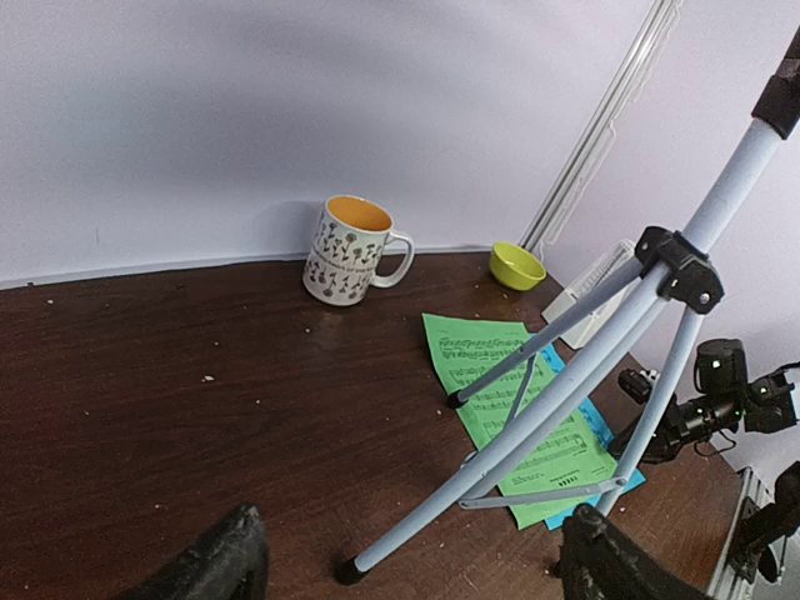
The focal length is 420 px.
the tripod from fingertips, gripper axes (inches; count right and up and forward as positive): (+5.1, +1.2, +4.6)
